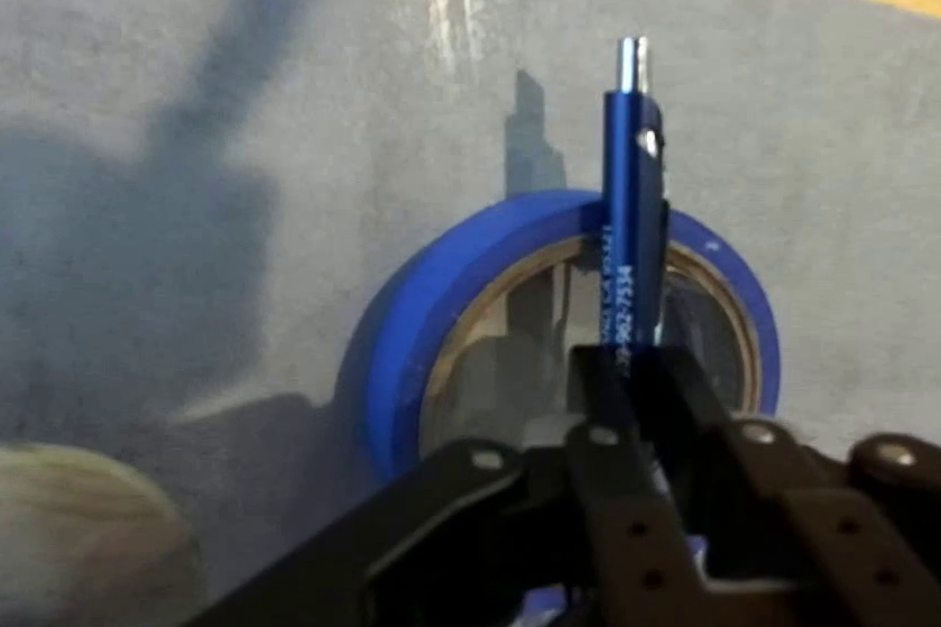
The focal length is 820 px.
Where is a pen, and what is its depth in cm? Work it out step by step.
Pixel: (634, 208)
Opposite edges: (633, 352), (638, 37)
Apparent size = √((638 − 633)² + (352 − 37)²) = 315 px
True size ≈ 6.2 cm
Distance from the camera = focal length × true size ÷ apparent size = 820 × 6.2 ÷ 315 = 16.1 cm
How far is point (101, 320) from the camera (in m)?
0.171
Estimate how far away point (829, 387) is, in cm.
23.4
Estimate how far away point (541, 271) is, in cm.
18.8
